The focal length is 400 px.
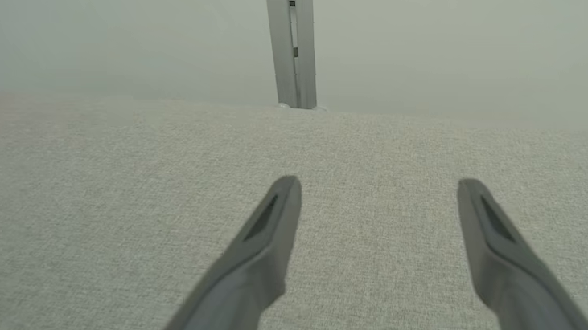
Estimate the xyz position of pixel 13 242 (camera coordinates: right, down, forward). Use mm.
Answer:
(-185, 52, 296)

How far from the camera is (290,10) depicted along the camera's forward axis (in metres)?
0.708

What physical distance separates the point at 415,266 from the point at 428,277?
1.1cm

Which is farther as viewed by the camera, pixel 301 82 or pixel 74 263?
pixel 301 82

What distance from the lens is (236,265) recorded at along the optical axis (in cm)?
8.2

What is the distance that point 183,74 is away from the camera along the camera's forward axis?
0.818m

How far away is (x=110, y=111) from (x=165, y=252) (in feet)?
0.878

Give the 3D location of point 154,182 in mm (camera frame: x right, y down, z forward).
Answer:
(-109, 14, 340)

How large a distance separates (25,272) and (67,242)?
29mm

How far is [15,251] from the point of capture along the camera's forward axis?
0.949ft

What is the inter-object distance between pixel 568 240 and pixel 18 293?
35.3cm

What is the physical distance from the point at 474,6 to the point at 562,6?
144 millimetres

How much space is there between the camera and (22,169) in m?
0.378

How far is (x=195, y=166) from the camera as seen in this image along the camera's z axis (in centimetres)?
35.7

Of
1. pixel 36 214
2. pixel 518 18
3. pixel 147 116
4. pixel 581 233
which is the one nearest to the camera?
pixel 581 233

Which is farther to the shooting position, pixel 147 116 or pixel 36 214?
pixel 147 116

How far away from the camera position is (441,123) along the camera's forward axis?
422 mm

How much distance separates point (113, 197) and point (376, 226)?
0.661 feet

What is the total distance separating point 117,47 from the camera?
82.1 cm

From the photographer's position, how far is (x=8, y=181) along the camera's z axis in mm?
362

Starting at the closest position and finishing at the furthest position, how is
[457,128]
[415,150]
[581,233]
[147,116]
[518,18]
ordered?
[581,233]
[415,150]
[457,128]
[147,116]
[518,18]

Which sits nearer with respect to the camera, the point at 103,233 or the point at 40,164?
the point at 103,233

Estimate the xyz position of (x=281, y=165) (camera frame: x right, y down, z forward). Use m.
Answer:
(-0.010, 0.001, 0.348)
